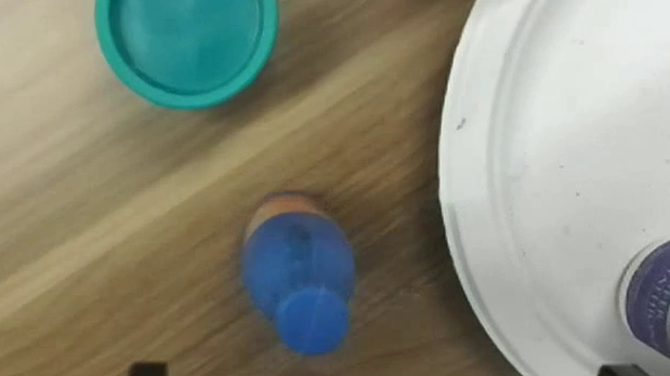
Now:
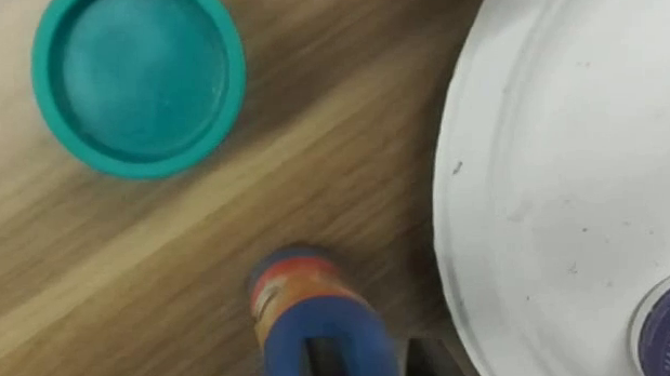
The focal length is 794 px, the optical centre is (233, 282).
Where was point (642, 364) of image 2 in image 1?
[627, 316]
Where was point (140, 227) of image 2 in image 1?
[175, 176]
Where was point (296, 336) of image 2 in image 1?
moved
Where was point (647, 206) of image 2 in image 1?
[635, 174]
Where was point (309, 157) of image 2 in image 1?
[329, 117]
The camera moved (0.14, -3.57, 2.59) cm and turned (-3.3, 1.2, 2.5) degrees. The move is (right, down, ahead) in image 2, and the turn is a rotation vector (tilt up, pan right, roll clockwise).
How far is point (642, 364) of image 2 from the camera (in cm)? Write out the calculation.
Same point in image 1: (627, 316)
Lens distortion: small
Without the rotation = (627, 316) rotated by (3.3, -1.2, -2.5) degrees = (607, 253)
Shift in y = 253 - 364 = -111 px
Pixels from centre = 253 - 282 = -29 px
Depth = (focal length * move down - pixels from centre * move ahead) / shift = (794 * (-3.57) - (-29) * 2.59) / (-111) = (-2834.58 - (-75.11)) / (-111) = -2759.47 / (-111) = 24.9 cm
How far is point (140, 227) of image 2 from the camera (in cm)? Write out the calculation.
Same point in image 1: (175, 176)
Lens distortion: small
Without the rotation = (175, 176) rotated by (3.3, -1.2, -2.5) degrees = (152, 132)
Shift in y = 132 - 227 = -95 px
Pixels from centre = 132 - 282 = -150 px
Depth = (focal length * move down - pixels from centre * move ahead) / shift = (794 * (-3.57) - (-150) * 2.59) / (-95) = (-2834.58 - (-388.5)) / (-95) = -2446.08 / (-95) = 25.7 cm
